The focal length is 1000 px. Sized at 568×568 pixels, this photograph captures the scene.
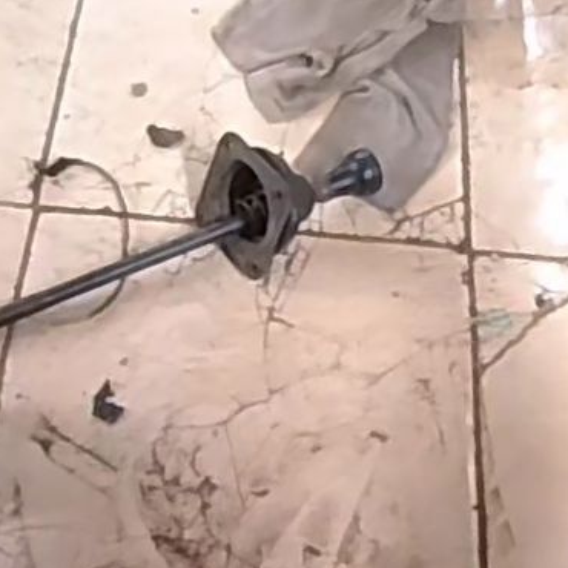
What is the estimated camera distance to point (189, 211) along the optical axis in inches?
35.64

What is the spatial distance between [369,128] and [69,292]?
1.077 feet

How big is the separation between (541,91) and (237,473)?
49.4 centimetres

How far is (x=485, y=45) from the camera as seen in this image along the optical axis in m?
1.03

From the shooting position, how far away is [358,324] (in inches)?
34.22

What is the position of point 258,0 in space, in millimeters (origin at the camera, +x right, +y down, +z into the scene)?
(-27, -283, 1002)

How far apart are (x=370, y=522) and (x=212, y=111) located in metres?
0.42

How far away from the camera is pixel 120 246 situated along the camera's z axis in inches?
34.59

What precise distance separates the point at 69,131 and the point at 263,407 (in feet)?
1.07

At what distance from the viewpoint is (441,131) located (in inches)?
38.30

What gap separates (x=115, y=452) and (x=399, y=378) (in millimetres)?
243

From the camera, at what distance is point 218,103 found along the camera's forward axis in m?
0.97

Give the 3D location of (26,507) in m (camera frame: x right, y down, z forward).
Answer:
(-0.200, 0.174, 0.757)

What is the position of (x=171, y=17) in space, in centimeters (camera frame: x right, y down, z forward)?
(-11.6, -27.2, 101.0)

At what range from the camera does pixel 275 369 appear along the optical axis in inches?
33.26

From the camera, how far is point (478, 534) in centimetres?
79.2

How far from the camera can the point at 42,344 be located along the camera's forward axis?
82.2 centimetres
